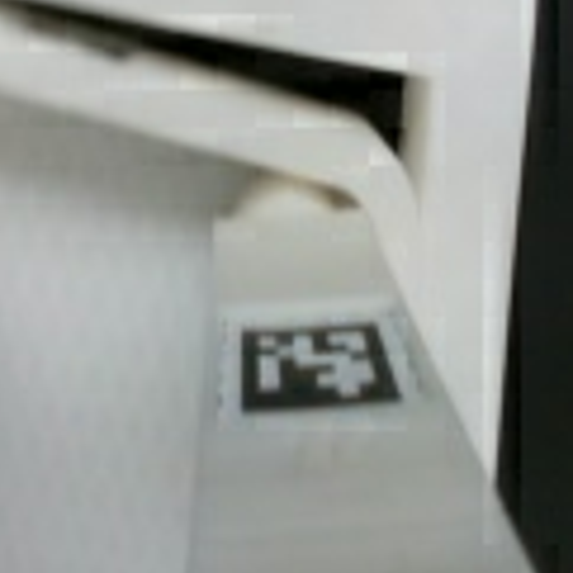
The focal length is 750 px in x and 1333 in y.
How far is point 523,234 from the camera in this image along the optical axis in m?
0.182

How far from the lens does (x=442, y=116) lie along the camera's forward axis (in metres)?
0.151

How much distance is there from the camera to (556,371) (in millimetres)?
186

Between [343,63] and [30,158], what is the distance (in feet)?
0.244

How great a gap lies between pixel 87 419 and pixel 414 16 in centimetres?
9.5

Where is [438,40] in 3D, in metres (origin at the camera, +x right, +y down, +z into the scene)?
(0.030, -0.028, 0.150)

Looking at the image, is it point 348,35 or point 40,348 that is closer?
point 348,35

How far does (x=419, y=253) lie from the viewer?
6.07 inches

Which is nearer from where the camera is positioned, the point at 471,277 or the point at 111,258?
the point at 471,277

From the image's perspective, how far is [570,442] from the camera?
188mm

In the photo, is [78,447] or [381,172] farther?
[78,447]

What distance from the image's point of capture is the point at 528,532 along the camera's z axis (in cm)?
19.1

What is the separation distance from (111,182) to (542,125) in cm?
10.3

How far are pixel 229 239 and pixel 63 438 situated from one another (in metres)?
0.060

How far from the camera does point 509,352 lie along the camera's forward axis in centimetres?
18.5

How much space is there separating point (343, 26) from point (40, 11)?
0.062 m

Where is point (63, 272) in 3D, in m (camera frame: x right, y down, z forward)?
(-0.053, -0.002, 0.179)

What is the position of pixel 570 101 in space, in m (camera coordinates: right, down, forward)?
(0.068, -0.025, 0.179)

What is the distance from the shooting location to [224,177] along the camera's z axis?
17.7 centimetres

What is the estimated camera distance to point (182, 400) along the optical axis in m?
0.183

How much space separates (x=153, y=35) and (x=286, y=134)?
3.2cm
